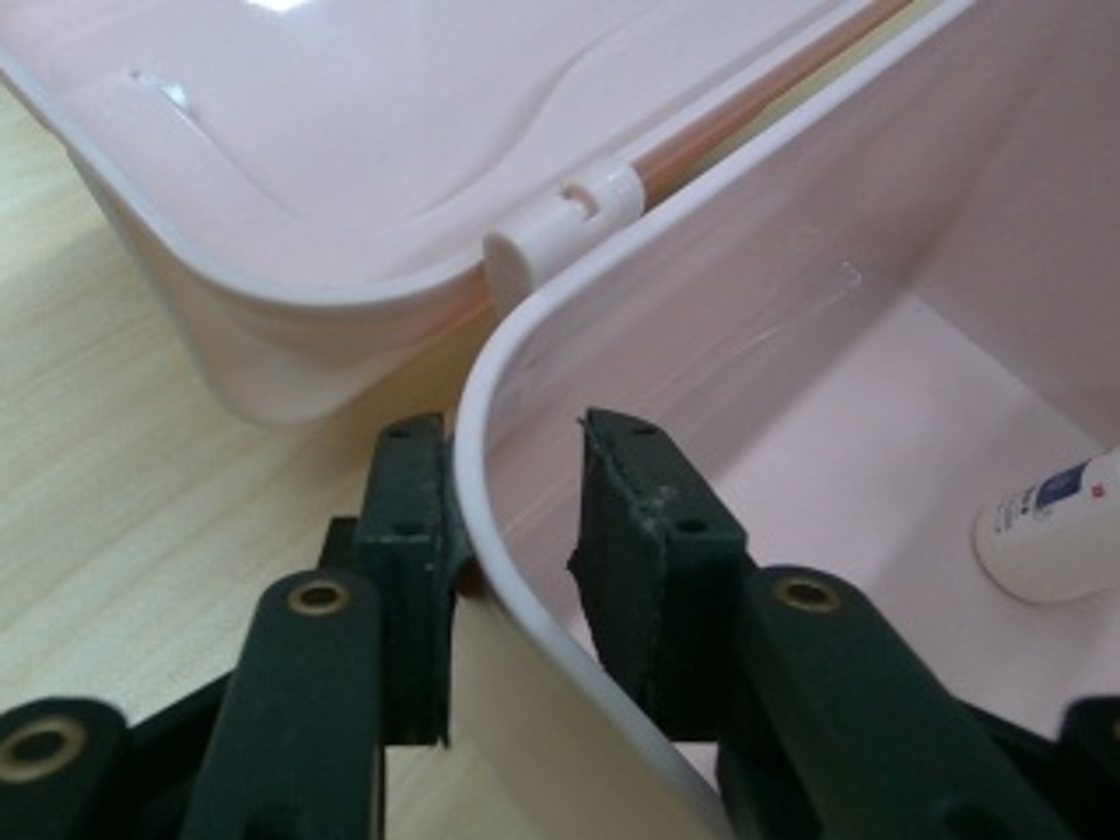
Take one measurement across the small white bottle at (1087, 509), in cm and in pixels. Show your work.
Physical size ~ 3.1 cm
Opposite edges: (1076, 467), (1109, 585)
Apparent size = sqrt((1109 - 1076)**2 + (585 - 467)**2) = 123 px
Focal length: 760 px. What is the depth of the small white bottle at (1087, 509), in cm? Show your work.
Distance = focal length * physical size / apparent size = 760 * 3.1 / 123 = 19.2 cm
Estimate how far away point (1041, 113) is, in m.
0.203
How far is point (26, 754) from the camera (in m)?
0.058
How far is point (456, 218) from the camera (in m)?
0.118
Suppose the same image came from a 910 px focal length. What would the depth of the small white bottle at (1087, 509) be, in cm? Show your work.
Distance = focal length * physical size / apparent size = 910 * 3.1 / 123 = 22.9 cm
